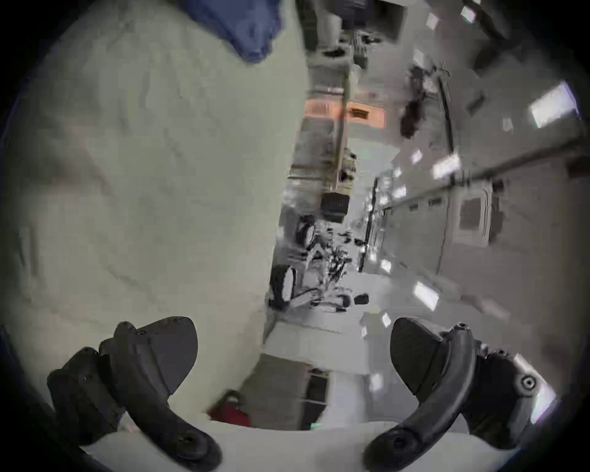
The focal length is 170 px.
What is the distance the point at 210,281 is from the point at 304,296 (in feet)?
7.30

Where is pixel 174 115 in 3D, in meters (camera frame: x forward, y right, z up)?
(0.219, -0.222, 0.222)

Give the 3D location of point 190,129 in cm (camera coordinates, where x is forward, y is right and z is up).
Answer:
(27.2, -21.3, 21.8)

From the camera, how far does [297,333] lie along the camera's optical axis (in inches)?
115.63

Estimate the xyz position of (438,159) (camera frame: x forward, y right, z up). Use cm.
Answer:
(545.2, 625.2, 335.5)

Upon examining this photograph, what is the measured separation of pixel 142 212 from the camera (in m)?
0.22

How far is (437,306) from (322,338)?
4.75m

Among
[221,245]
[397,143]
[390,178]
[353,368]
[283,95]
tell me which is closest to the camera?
[221,245]

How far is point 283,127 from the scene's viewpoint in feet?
2.46

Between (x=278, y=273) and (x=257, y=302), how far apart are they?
1595 millimetres

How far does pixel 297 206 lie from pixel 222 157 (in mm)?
3366

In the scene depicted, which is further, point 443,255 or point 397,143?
point 397,143

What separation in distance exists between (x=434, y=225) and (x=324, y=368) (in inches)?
265.13

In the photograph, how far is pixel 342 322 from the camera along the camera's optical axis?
3.45 meters

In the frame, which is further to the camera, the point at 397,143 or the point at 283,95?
the point at 397,143

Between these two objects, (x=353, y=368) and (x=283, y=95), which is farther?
(x=353, y=368)

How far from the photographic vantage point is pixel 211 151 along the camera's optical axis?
0.36 meters

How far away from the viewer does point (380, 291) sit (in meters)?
5.45

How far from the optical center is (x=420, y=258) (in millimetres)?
6224

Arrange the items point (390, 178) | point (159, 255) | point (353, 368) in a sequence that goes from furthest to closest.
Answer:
point (390, 178), point (353, 368), point (159, 255)

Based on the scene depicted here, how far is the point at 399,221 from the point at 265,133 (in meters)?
9.59

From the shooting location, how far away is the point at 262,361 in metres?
0.95

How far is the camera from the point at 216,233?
0.46 m
